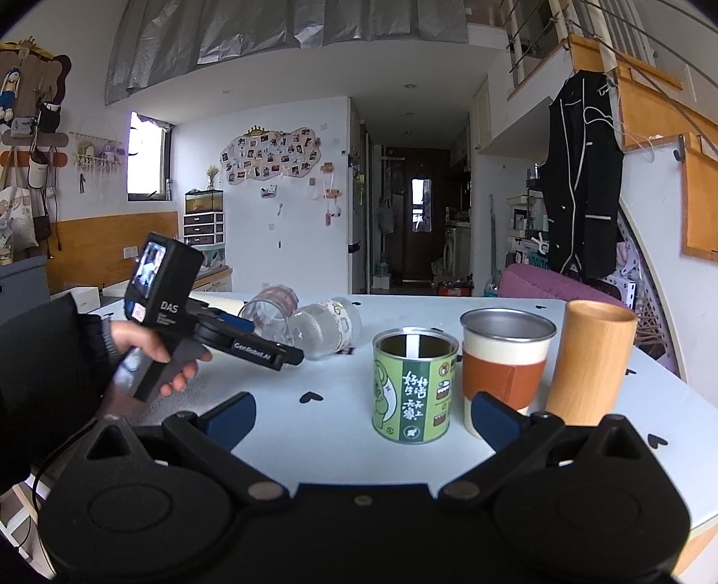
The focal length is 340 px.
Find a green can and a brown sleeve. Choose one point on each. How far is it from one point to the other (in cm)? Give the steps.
Green can: pixel (413, 386), depth ≈ 25.1 cm
Brown sleeve: pixel (493, 380), depth ≈ 24.1 cm
Gap across the image ≈ 6.2 cm
Depth gap = 25.1 - 24.1 = 1.0 cm
Straight-line distance = sqrt(gap across the image^2 + depth gap^2) = sqrt(6.2^2 + 1.0^2) = 6.3 cm
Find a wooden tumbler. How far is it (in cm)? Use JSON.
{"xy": [590, 359], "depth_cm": 21.8}
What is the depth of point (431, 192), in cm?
439.4
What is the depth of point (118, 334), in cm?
23.0
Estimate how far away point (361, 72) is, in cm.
181.7
